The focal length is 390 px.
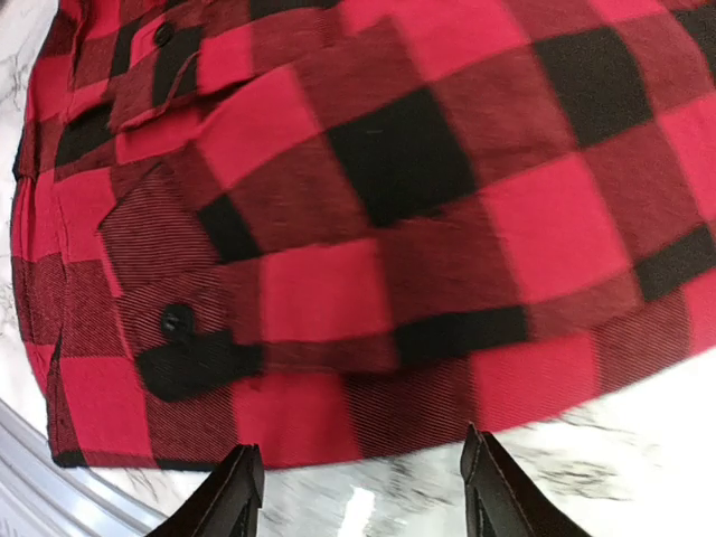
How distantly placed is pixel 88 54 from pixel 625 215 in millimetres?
241

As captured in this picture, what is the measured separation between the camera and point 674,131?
0.092m

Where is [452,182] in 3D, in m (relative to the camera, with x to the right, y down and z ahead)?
(0.030, -0.024, 0.107)

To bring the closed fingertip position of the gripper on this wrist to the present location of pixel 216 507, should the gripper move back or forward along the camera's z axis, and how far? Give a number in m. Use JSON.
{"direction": "back", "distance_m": 0.032}

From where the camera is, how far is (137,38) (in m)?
0.137

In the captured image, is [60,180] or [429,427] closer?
[429,427]

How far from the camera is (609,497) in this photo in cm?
10.0

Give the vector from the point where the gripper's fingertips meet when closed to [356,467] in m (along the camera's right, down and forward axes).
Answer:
(0.001, 0.016, 0.024)

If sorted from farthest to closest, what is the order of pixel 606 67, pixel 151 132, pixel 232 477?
1. pixel 151 132
2. pixel 606 67
3. pixel 232 477

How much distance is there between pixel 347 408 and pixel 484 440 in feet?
0.146

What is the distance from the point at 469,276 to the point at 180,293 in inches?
3.42

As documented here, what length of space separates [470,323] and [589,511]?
92mm

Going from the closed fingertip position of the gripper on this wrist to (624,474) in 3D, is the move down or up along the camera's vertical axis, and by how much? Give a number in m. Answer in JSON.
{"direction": "down", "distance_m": 0.024}

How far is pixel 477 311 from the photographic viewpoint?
0.101m

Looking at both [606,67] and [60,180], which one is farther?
[60,180]

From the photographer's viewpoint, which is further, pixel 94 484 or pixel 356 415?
pixel 94 484

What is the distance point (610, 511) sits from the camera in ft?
0.326

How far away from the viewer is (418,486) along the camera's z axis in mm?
113

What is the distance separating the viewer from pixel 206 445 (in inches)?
4.76

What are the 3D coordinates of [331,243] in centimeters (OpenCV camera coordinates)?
(-0.5, -0.6, 11.2)

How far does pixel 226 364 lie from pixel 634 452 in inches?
5.65

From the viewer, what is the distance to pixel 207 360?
0.355ft

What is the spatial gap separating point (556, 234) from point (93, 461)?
192mm

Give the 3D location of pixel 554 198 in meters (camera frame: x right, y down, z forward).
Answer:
(0.059, -0.019, 0.100)

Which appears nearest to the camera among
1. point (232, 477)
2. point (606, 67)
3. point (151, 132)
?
point (232, 477)

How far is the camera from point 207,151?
11.6 centimetres

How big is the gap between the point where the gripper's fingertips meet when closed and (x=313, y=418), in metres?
0.025
